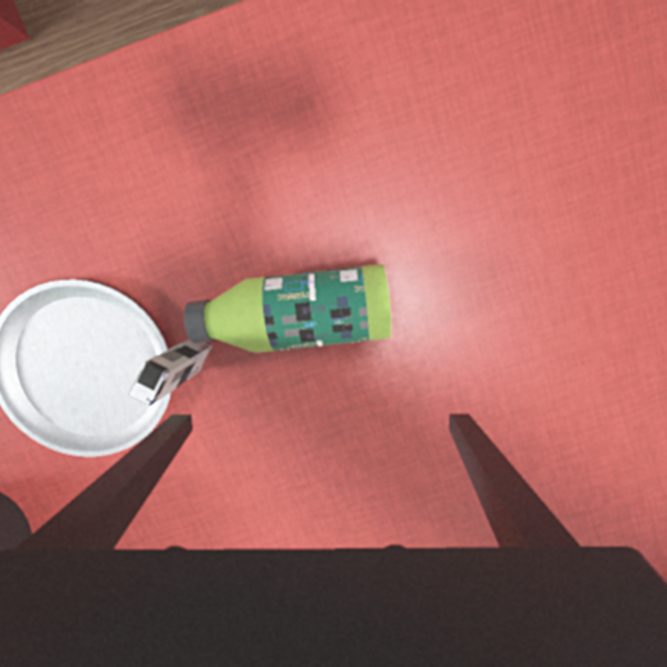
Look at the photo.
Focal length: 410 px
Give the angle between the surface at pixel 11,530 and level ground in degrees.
89
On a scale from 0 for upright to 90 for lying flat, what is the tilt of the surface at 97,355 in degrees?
90
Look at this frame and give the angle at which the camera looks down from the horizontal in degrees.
80
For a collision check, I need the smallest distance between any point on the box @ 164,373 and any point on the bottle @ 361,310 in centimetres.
0.5
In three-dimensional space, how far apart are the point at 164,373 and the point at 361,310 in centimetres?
12.5
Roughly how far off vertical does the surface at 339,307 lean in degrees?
86
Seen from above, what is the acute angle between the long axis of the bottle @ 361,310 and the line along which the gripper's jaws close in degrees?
6
